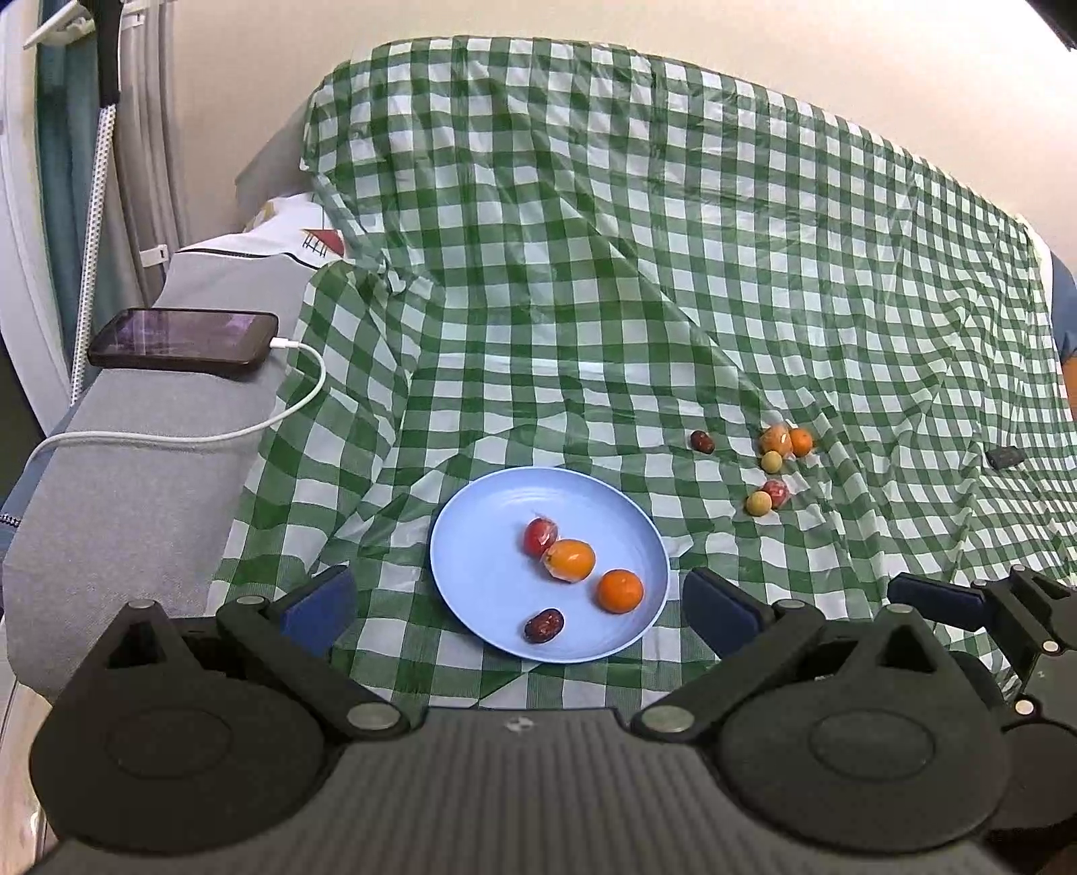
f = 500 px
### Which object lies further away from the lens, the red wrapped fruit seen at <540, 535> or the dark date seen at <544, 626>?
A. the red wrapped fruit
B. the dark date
A. the red wrapped fruit

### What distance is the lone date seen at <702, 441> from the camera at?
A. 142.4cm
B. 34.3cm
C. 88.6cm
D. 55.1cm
D. 55.1cm

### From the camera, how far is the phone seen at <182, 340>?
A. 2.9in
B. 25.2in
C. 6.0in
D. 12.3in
D. 12.3in

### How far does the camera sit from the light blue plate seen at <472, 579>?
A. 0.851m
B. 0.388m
B. 0.388m

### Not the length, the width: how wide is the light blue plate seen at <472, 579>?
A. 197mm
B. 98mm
A. 197mm

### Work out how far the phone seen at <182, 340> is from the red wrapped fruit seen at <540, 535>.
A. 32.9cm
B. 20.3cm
A. 32.9cm

